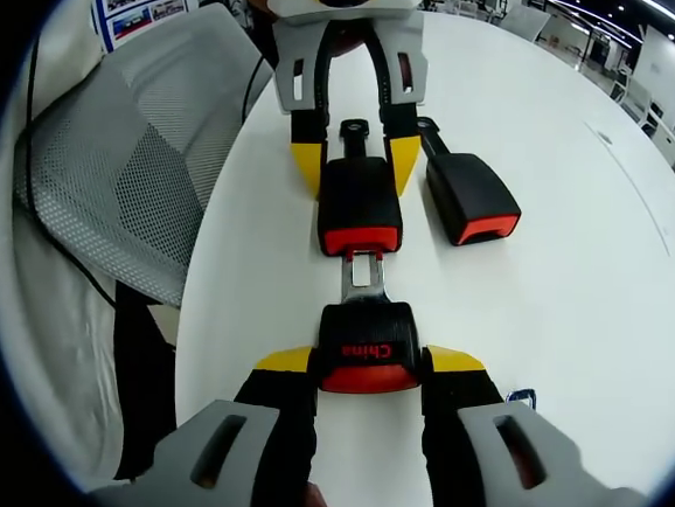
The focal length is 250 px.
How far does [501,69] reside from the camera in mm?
327

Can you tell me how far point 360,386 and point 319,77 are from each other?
0.568 ft

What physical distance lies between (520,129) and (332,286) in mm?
312

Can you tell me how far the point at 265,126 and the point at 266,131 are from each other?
0.013m

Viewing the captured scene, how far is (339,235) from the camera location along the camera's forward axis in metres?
0.145

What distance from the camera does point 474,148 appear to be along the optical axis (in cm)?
21.0

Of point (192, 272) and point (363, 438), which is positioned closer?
point (363, 438)

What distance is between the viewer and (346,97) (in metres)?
0.279

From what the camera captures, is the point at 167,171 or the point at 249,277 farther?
the point at 167,171

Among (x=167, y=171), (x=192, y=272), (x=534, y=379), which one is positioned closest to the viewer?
(x=534, y=379)

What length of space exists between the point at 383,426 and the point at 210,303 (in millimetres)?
135

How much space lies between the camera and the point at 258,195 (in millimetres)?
200

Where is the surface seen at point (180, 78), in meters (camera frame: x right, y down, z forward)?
(-0.228, -0.239, 0.229)

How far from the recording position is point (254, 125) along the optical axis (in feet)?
0.873

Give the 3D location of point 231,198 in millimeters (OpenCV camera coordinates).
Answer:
(-95, -48, 203)

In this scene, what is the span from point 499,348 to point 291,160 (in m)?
0.228

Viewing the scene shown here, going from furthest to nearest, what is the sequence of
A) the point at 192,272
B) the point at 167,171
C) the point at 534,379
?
1. the point at 167,171
2. the point at 192,272
3. the point at 534,379

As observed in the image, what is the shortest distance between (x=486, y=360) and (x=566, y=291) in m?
0.095

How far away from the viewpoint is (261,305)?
15.2cm

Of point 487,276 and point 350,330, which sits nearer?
point 350,330

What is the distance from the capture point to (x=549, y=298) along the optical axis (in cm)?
12.9

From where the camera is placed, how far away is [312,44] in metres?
0.109

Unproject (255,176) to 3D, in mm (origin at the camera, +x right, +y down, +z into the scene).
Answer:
(-77, -70, 214)
